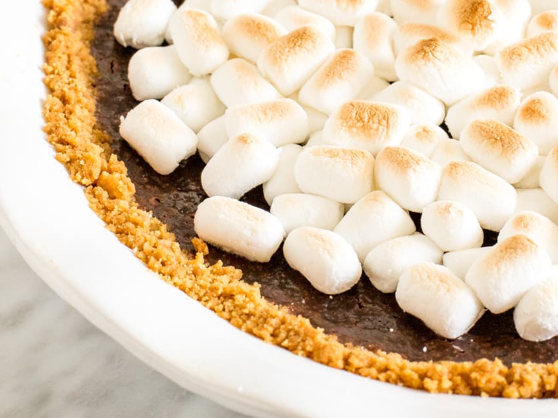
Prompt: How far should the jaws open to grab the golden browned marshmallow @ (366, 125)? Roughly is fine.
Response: ~12 mm.

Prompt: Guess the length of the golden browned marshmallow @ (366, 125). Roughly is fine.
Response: ~19 mm.

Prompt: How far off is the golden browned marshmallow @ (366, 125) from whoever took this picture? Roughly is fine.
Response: ~407 mm.

